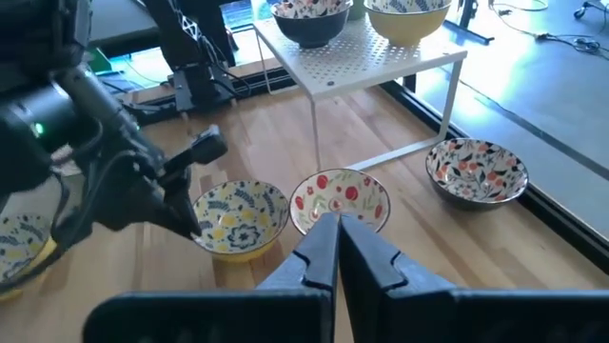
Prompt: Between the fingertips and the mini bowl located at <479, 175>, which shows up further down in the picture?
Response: the fingertips

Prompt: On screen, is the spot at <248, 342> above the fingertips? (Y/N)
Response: N

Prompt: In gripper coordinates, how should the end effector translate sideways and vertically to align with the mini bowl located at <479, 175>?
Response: 0.228 m right, 0.103 m down

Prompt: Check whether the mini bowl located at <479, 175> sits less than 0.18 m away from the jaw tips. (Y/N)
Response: N

